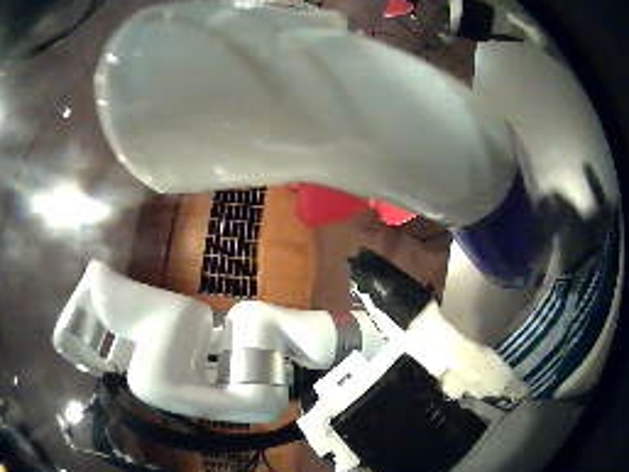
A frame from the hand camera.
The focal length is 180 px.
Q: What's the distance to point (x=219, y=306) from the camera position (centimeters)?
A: Around 229.1 cm.
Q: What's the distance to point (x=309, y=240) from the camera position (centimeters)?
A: Around 286.7 cm.
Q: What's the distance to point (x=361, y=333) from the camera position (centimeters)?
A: Around 26.7 cm.
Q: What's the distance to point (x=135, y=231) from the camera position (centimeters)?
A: Around 198.8 cm.
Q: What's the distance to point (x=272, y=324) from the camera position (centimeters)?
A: Around 23.3 cm.
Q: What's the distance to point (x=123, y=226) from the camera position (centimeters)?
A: Around 170.8 cm.
